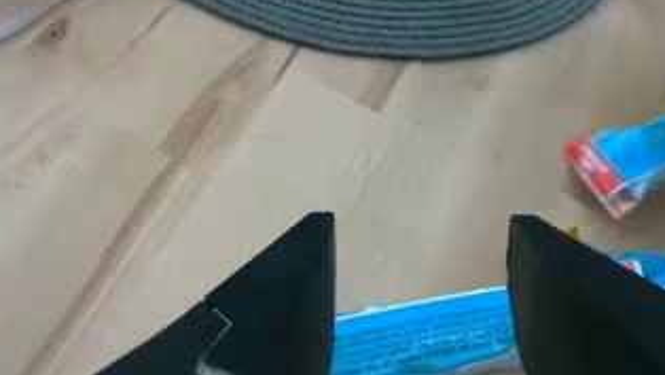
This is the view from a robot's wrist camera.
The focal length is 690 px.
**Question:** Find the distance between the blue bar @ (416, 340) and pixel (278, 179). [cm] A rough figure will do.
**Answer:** 8 centimeters

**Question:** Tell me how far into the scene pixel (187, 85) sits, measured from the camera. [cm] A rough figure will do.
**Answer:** 27 centimeters

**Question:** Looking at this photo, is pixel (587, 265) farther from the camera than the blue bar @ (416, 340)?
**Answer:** no

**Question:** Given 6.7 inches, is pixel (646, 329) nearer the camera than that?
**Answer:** yes

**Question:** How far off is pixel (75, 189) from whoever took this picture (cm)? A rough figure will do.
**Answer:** 25 centimeters

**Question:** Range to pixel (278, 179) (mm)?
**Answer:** 269 millimeters

